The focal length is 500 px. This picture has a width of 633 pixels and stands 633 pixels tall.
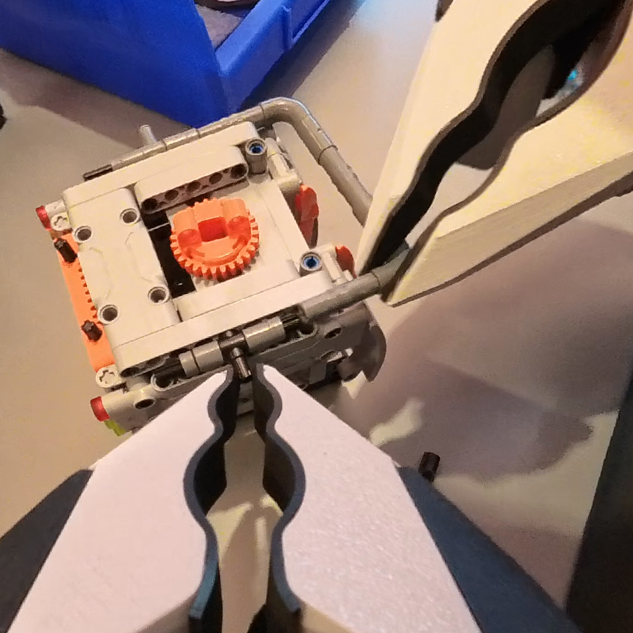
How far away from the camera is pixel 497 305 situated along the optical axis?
28.2cm

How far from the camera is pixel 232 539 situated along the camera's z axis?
210mm

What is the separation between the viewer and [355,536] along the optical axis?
0.076 m

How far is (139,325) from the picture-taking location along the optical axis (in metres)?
0.150

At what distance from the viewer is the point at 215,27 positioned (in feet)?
1.244

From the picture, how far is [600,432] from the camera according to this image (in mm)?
247

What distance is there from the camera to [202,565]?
0.067m

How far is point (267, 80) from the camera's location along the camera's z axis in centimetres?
36.9

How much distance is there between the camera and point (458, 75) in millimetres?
147
